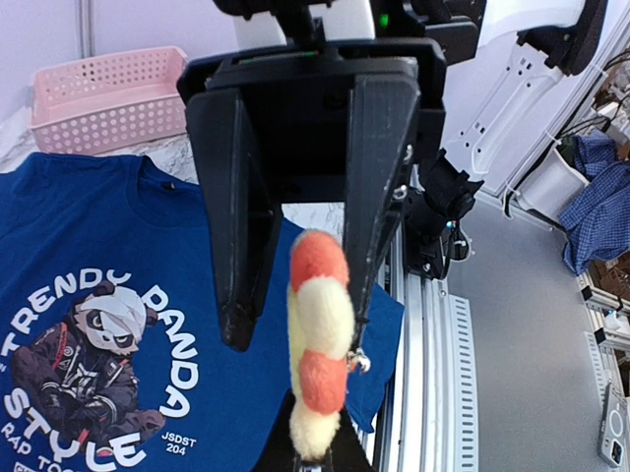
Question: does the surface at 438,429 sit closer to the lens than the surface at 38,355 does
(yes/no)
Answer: No.

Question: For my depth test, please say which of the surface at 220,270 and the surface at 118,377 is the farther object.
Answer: The more distant is the surface at 118,377.

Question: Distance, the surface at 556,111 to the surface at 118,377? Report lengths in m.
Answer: The distance is about 0.829 m.

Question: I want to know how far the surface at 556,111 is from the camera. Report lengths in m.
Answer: Approximately 0.530 m.

